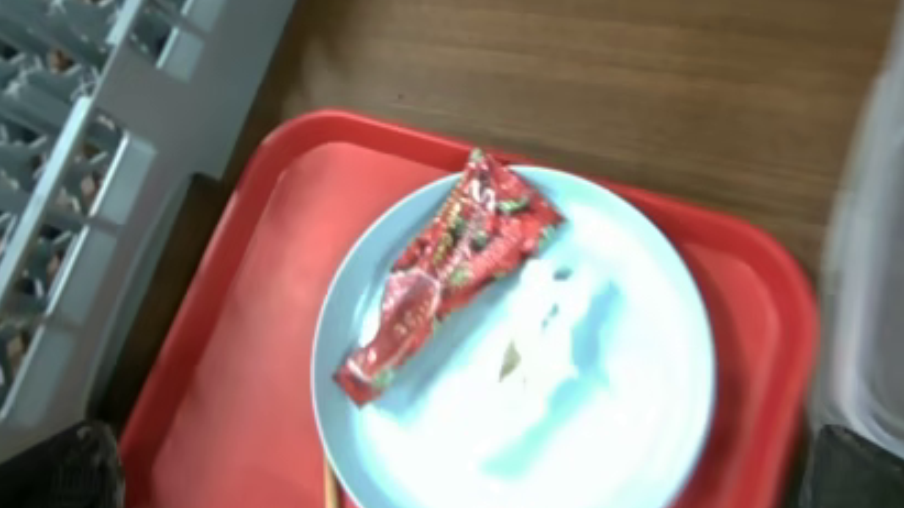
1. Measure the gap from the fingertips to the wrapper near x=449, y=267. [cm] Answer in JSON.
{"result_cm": 25.5}
